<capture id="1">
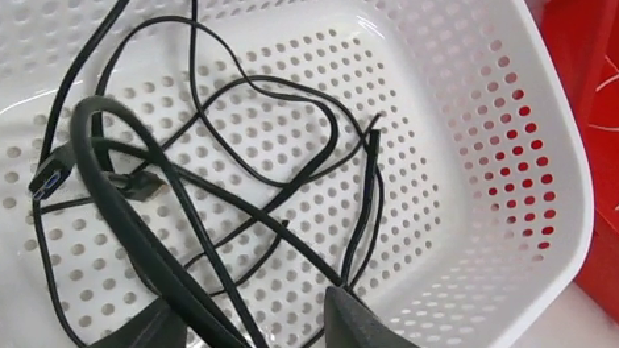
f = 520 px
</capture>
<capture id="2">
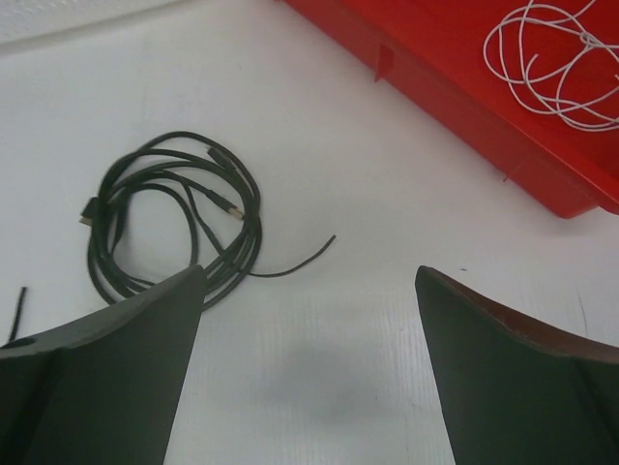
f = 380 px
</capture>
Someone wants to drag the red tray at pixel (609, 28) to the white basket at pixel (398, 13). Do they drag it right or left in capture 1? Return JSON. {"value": "left"}
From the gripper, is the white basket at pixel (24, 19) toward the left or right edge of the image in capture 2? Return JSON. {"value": "left"}
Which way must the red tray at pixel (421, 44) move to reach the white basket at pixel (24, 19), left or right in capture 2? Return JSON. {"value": "left"}
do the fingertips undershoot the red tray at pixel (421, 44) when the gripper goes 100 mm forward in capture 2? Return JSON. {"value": true}
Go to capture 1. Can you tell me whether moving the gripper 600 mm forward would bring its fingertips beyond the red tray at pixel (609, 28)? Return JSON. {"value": true}
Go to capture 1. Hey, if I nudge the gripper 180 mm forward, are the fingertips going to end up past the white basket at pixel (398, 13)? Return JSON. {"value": false}
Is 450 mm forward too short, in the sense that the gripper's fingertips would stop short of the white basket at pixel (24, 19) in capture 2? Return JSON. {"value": false}
